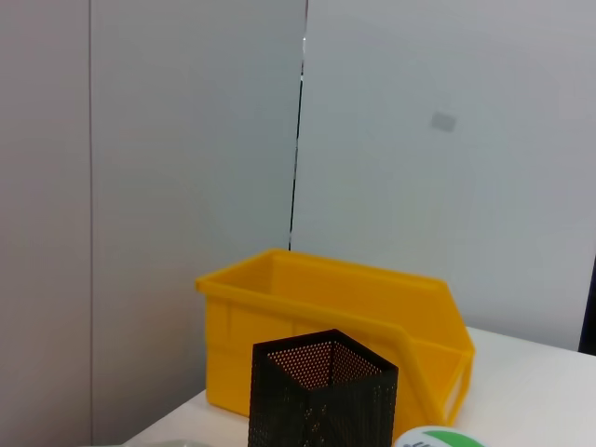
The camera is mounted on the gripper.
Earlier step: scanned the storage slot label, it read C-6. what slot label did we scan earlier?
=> C-6
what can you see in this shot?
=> A yellow open bin, a black mesh holder, the top of a white and green round item, and pale wall panels behind a white surface.
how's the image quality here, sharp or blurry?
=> A bit soft, but readable
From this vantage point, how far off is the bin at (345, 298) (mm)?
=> 556
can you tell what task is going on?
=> Not clearly, no action is visible, though it may be about handling the items on the white surface.
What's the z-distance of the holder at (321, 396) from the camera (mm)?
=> 333
